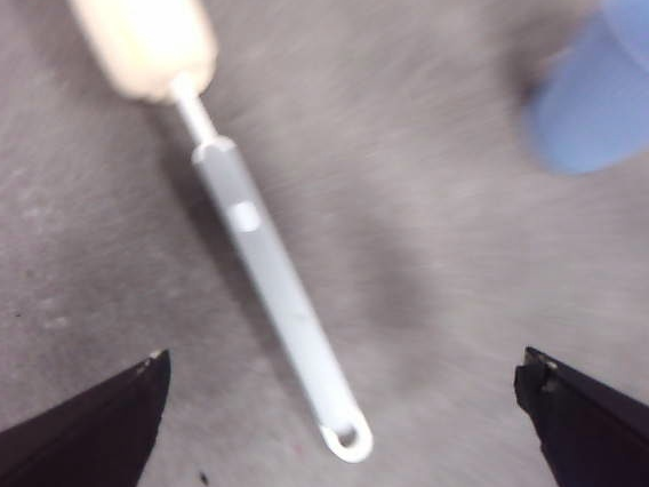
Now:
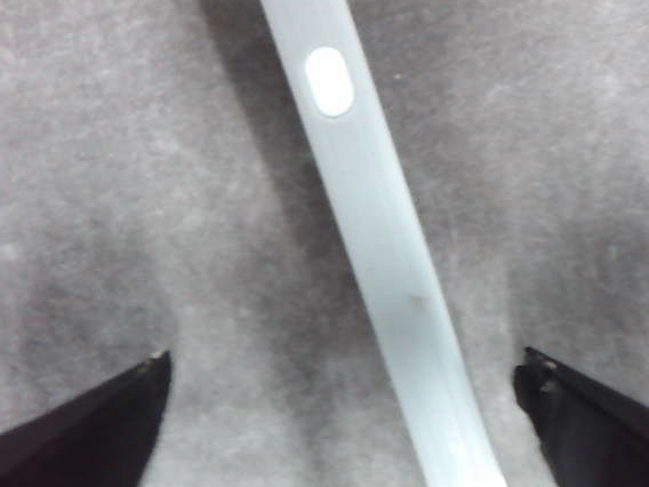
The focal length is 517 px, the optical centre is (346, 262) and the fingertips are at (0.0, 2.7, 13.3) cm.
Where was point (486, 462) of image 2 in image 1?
[347, 395]
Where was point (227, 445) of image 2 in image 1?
[203, 420]
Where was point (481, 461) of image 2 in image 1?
[344, 395]
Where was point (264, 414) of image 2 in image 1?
[223, 399]
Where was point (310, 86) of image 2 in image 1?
[238, 219]
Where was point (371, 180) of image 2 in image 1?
[272, 261]
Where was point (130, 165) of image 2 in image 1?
[136, 266]
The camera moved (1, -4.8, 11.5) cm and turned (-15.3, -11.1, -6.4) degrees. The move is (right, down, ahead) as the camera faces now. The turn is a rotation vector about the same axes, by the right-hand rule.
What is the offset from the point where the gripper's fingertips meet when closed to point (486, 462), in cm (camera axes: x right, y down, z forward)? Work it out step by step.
Match in image 1: (347, 395)
Lens distortion: small
Without the rotation = (347, 395) rotated by (15.3, 11.1, 6.4) degrees = (440, 260)
Parallax in y = 260 - 462 = -202 px
Pixels from centre = 260 - 262 = -2 px
Depth = (focal length · move down - pixels from centre · move ahead) / parallax = (517 · (-4.8) - (-2) · 11.5) / (-202) = (-2481.6 - (-23)) / (-202) = -2458.6 / (-202) = 12.2 cm
Right of the camera = (x - centre x) · depth / focal length = (486 - 346) · 12.2 / 517 = 3.3 cm
Down from the camera = (y - centre y) · depth / focal length = (462 - 262) · 12.2 / 517 = 4.7 cm
From the fingertips = (right, down, depth) - fingertips = (3.3, 4.7, 12.2) - (0.0, 2.7, 13.3) = (3.3, 2.0, -1.1) cm
Would closing now pinch that exact spot? maybe
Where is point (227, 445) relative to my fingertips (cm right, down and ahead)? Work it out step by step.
Match in image 1: (203, 420)
Lens distortion: small
Without the rotation = (203, 420) rotated by (15.3, 11.1, 6.4) degrees = (302, 264)
Parallax in y = 264 - 445 = -181 px
Pixels from centre = 264 - 262 = 2 px
Depth = (focal length · move down - pixels from centre · move ahead) / parallax = (517 · (-4.8) - 2 · 11.5) / (-181) = (-2481.6 - 23) / (-181) = -2504.6 / (-181) = 13.8 cm
Right of the camera = (x - centre x) · depth / focal length = (227 - 346) · 13.8 / 517 = -3.2 cm
Down from the camera = (y - centre y) · depth / focal length = (445 - 262) · 13.8 / 517 = 4.9 cm
From the fingertips = (right, down, depth) - fingertips = (-3.2, 4.9, 13.8) - (0.0, 2.7, 13.3) = (-3.2, 2.2, 0.5) cm
Would closing now pinch that exact spot? no
